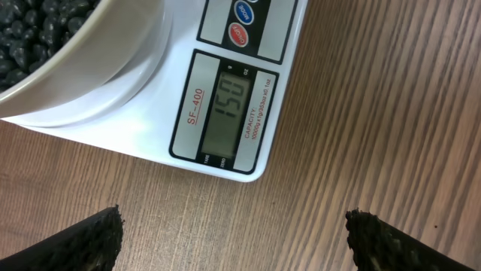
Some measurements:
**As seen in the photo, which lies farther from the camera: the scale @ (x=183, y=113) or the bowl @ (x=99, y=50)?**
The scale, I'd say.

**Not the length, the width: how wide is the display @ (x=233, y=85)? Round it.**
Probably around 2 cm.

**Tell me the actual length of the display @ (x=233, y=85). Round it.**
5 cm or so.

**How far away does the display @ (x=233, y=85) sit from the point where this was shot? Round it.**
It's about 15 cm away.

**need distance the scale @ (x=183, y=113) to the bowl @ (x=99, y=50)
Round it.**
Estimated: 7 cm.

